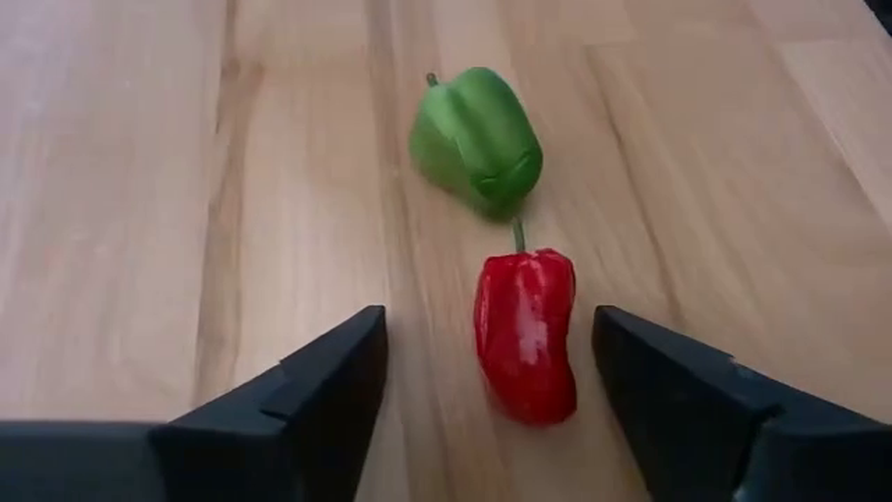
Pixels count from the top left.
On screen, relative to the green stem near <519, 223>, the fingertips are lower.
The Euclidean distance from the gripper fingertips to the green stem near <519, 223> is 32 mm.
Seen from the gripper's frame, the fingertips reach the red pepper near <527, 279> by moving 5 mm right, 20 mm up and 13 mm back.
